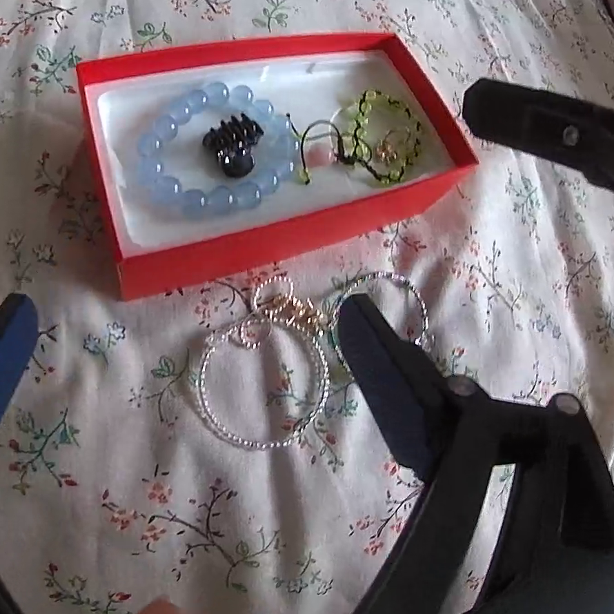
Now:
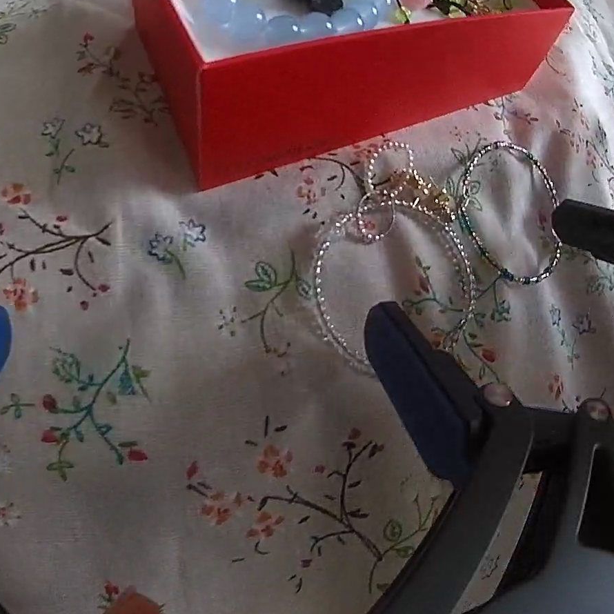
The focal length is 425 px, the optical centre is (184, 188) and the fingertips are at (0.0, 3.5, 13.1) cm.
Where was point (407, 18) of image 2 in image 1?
[308, 178]
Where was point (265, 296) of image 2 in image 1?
[164, 382]
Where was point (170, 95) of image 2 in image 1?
[105, 225]
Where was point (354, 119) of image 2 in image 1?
[249, 257]
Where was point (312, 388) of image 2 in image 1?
[190, 448]
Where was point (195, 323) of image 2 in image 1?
[112, 396]
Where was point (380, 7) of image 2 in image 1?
[281, 175]
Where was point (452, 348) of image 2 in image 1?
[301, 431]
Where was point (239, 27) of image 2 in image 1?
[161, 195]
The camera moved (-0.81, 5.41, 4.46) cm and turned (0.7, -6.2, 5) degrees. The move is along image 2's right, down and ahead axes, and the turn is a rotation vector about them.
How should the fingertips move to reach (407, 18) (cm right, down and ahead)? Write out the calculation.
Same point in image 1: (308, 178)
Lens distortion: too large to triangulate
Depth by eye ≈ 13.1 cm
Right of the camera ≈ 8.1 cm
Down from the camera ≈ -6.2 cm
Offset = (right, down, depth) − fingertips = (8.1, -6.2, 13.1) − (0.0, 3.5, 13.1) = (8.1, -9.7, 0.0) cm
Between the fingers? no
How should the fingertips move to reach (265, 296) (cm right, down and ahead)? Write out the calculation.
Same point in image 1: (164, 382)
Lens distortion: too large to triangulate
Depth by eye ≈ 12.5 cm
Right of the camera ≈ 2.5 cm
Down from the camera ≈ 3.3 cm
Offset = (right, down, depth) − fingertips = (2.5, 3.3, 12.5) − (0.0, 3.5, 13.1) = (2.5, -0.2, -0.6) cm
Between the fingers? maybe
